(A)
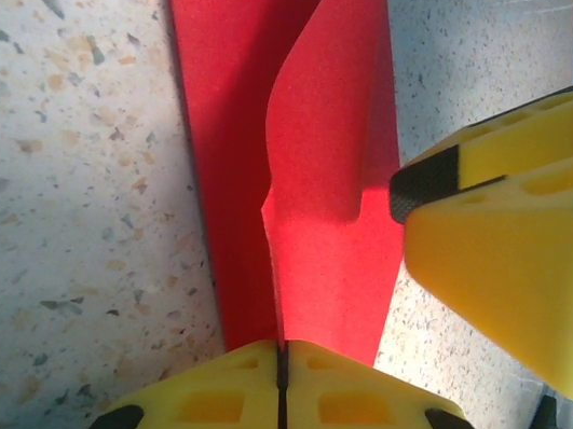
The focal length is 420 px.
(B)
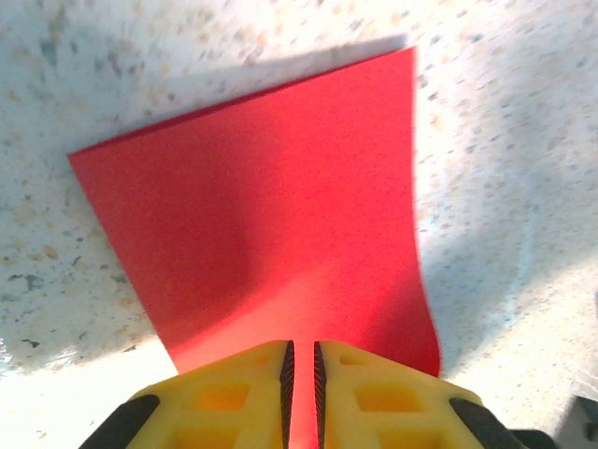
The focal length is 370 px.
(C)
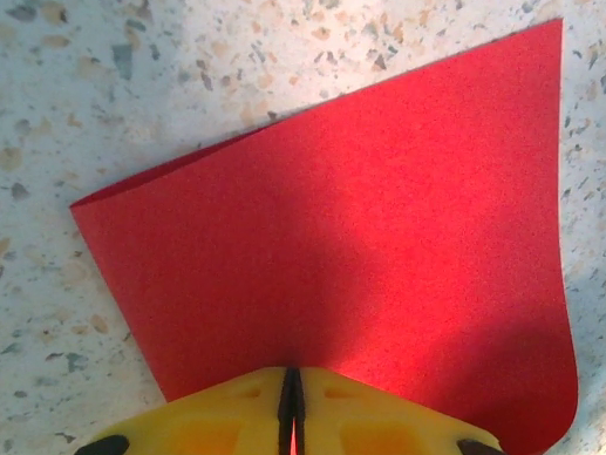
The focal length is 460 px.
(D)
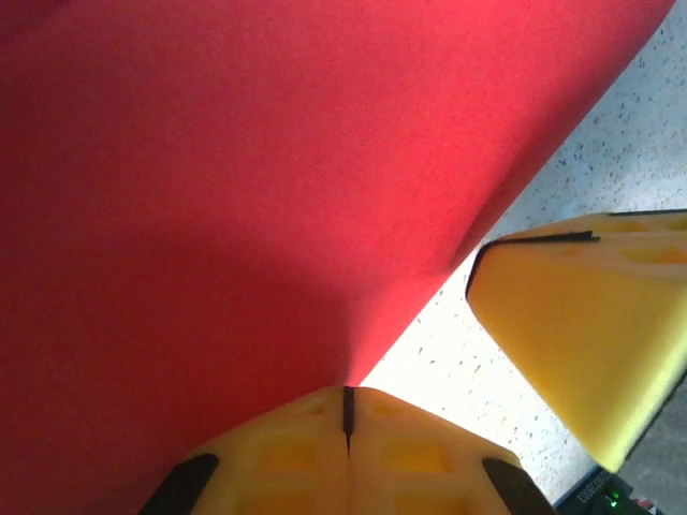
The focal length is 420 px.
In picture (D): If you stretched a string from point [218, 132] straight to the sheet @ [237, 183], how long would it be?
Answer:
9mm
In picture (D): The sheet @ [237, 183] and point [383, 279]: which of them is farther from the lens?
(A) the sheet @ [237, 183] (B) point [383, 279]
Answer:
B
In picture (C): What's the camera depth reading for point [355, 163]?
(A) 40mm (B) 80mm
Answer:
B
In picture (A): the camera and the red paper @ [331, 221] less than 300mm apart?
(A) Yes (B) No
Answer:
A
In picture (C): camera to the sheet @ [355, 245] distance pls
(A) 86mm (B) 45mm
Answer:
A
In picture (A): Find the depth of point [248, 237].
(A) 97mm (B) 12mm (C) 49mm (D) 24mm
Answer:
A
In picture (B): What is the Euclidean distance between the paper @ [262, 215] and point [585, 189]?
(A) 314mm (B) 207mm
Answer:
B
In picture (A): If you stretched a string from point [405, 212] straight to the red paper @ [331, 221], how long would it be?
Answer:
22mm
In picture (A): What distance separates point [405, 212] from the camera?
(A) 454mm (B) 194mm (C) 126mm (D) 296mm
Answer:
C
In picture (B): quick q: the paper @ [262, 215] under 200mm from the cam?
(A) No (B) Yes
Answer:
B
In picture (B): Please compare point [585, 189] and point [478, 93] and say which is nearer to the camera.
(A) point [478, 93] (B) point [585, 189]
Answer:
A
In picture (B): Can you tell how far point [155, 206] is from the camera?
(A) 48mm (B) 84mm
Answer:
B
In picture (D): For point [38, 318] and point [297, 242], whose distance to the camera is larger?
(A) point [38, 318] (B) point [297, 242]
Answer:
B
